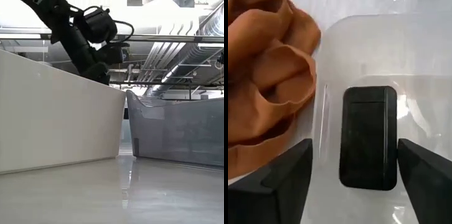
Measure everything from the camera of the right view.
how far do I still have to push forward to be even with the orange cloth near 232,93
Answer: 85 millimeters ahead.
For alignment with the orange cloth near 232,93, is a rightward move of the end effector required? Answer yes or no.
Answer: No.
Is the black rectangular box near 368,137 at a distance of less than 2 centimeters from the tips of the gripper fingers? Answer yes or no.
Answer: Yes.
